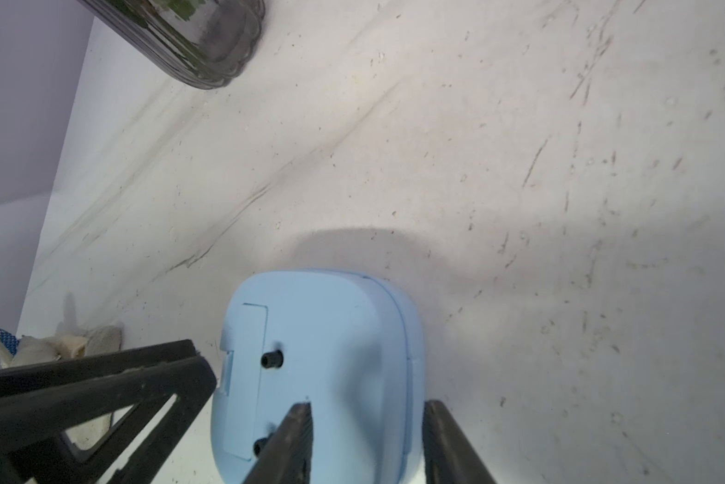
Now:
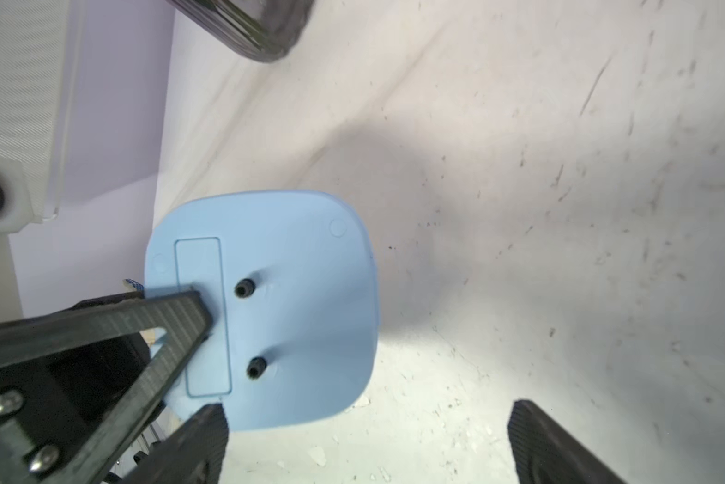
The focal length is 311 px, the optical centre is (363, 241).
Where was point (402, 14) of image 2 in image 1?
[354, 66]
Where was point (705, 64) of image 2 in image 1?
[623, 157]
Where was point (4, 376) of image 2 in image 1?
moved
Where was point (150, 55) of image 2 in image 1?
[56, 57]
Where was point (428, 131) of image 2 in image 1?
[378, 184]
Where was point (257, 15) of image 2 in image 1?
[196, 39]
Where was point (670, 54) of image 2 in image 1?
[595, 145]
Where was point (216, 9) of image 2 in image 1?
[146, 26]
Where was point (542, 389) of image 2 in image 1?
[494, 463]
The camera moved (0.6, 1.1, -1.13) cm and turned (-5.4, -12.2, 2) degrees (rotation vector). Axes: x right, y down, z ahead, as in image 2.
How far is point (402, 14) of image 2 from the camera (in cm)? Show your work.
Same point in image 1: (354, 66)
Lens distortion: small, but non-square pixels can throw off triangulation
Depth by eye ≈ 18.3 cm
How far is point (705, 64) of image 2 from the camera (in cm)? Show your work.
Same point in image 1: (623, 157)
Lens distortion: small, but non-square pixels can throw off triangulation
Depth by eye ≈ 9.8 cm
